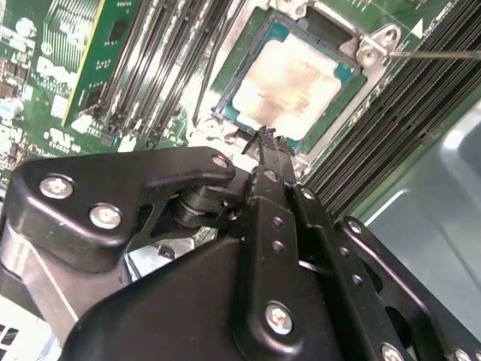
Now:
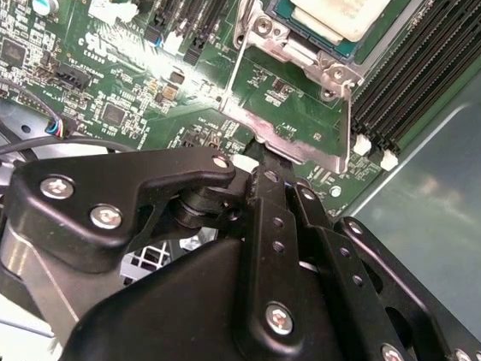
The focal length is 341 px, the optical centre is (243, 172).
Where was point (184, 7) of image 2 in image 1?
[139, 108]
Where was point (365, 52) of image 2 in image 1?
[310, 144]
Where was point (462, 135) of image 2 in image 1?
[400, 221]
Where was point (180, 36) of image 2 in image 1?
[133, 139]
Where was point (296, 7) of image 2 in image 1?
[240, 112]
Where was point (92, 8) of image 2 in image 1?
[54, 108]
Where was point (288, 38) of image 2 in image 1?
[235, 136]
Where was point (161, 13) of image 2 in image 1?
[116, 117]
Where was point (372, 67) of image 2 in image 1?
[318, 155]
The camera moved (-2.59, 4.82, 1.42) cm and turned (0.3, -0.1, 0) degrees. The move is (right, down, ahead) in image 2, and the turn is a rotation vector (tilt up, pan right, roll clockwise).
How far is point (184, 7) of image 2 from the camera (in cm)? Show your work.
In image 1: (139, 108)
Lens distortion: small
Without the rotation = (139, 108) rotated by (-0.3, 0.1, 0) degrees = (140, 110)
Parallax in y = 110 - 7 = 103 px
Pixels from centre = 110 - 172 = -62 px
Depth = (focal length * move down - pixels from centre * move ahead) / parallax = (341 * 4.82 - (-62) * 1.42) / 103 = (1643.62 - (-88.04)) / 103 = 1731.66 / 103 = 16.8 cm
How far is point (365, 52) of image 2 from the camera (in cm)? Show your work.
In image 1: (310, 144)
Lens distortion: small
Without the rotation = (310, 144) rotated by (-0.3, 0.1, 0) degrees = (311, 146)
Parallax in y = 146 - 52 = 94 px
Pixels from centre = 146 - 172 = -26 px
Depth = (focal length * move down - pixels from centre * move ahead) / parallax = (341 * 4.82 - (-26) * 1.42) / 94 = (1643.62 - (-36.92)) / 94 = 1680.54 / 94 = 17.9 cm
